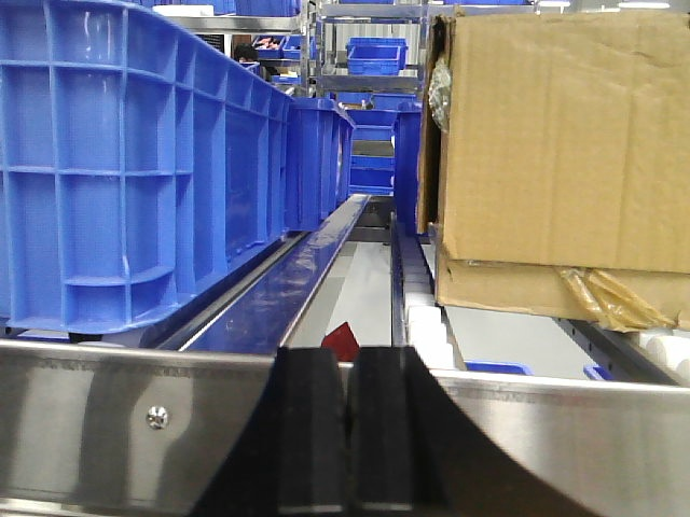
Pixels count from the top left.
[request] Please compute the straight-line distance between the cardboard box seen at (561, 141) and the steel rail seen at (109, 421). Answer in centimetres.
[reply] 28.2 cm
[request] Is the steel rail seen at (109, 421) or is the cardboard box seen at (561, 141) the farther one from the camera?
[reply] the cardboard box
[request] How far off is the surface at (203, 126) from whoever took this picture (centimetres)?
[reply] 34.2 cm
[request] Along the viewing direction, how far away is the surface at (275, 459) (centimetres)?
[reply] 7.9 cm
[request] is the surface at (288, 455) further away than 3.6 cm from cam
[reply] yes
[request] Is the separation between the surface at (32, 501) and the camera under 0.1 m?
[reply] no
